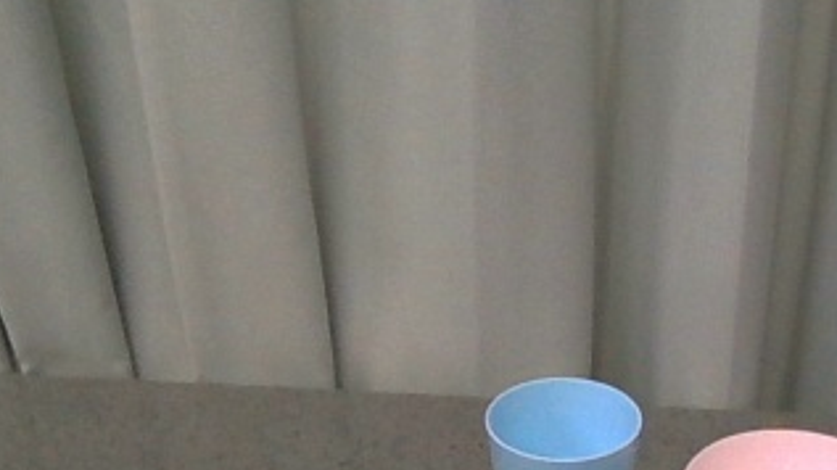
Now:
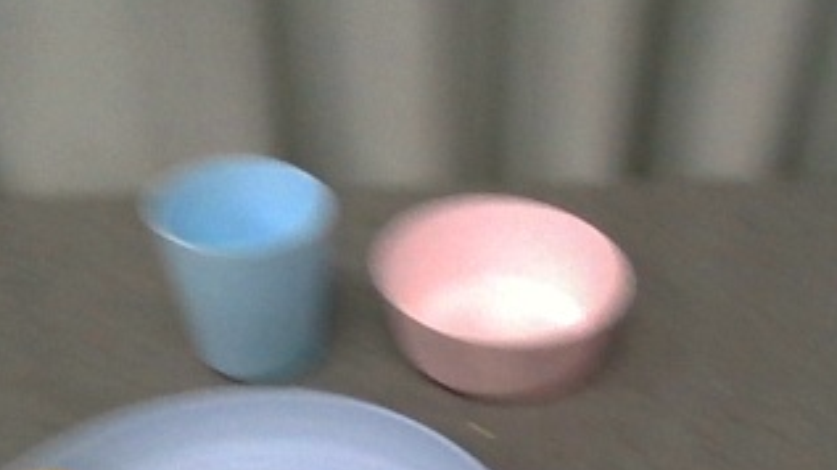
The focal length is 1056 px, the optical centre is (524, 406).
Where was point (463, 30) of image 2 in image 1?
[774, 271]
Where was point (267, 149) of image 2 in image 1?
[585, 368]
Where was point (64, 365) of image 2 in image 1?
out of view
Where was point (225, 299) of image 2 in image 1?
out of view
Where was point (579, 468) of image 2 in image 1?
out of view
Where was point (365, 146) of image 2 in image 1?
[671, 370]
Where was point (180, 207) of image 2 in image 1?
[509, 416]
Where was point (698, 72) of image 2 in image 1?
out of view
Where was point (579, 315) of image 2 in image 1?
out of view
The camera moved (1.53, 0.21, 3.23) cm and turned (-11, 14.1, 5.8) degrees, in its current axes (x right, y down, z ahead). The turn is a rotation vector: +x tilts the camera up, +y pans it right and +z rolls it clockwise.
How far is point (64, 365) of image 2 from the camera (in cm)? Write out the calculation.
Match in image 1: out of view, so can't triangulate
Depth ≈ 50.5 cm
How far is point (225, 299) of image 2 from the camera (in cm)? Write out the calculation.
Match in image 1: out of view, so can't triangulate
Depth ≈ 46.1 cm
